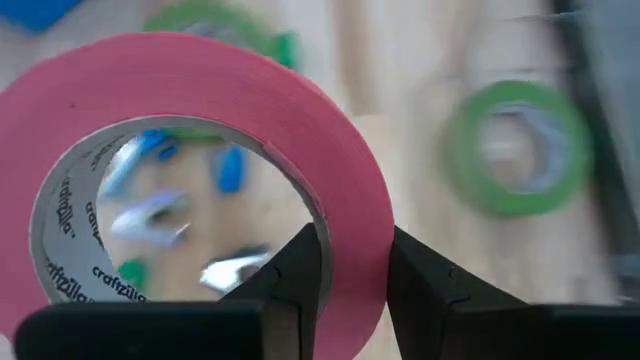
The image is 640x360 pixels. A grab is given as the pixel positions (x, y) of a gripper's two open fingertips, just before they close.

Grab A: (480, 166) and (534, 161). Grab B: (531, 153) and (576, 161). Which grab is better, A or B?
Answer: B

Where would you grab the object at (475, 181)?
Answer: [[516, 175], [539, 226]]

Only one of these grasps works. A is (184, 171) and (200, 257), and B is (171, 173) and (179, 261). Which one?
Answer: B

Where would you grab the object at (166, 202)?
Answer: [[153, 188], [161, 251]]

